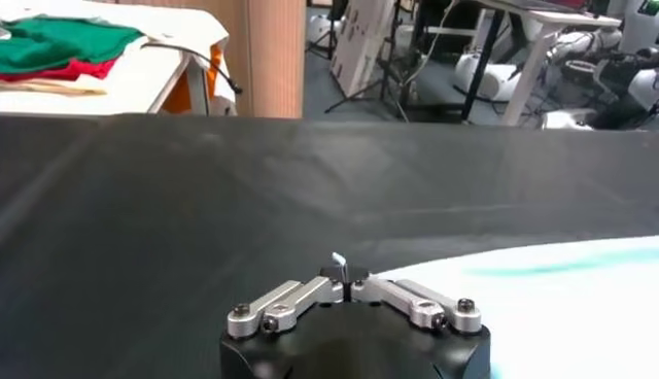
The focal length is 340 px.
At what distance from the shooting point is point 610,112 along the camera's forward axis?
6.155ft

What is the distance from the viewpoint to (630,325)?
21.2 cm

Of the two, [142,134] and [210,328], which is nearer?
[210,328]

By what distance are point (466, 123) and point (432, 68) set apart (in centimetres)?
122.4

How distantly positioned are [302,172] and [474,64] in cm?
278.9

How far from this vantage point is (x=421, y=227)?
271 millimetres

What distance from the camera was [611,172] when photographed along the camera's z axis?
1.194ft

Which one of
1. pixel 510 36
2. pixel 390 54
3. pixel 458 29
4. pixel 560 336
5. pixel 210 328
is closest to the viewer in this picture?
pixel 210 328

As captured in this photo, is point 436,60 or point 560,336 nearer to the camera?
point 560,336

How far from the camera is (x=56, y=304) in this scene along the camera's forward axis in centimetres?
19.3

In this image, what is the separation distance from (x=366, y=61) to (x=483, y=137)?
6.705 feet

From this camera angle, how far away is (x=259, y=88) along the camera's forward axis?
162.2 cm

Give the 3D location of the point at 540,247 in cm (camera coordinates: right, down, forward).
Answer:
(16.4, 4.4, 26.2)

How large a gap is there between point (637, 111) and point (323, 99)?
182.0cm

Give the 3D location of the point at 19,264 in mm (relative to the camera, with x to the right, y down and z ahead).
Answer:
(-197, 46, 212)

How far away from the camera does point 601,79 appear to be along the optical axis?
1689 millimetres

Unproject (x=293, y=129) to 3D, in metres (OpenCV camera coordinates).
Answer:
(-0.040, -0.068, 0.375)

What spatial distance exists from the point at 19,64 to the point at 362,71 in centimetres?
213.1

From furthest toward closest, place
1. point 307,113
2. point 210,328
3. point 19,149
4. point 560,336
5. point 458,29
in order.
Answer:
point 458,29 > point 307,113 > point 19,149 > point 560,336 > point 210,328

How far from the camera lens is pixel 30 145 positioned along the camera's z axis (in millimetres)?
310

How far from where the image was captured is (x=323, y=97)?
2.507 m

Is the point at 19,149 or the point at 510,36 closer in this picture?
the point at 19,149

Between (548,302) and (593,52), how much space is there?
2.056 meters
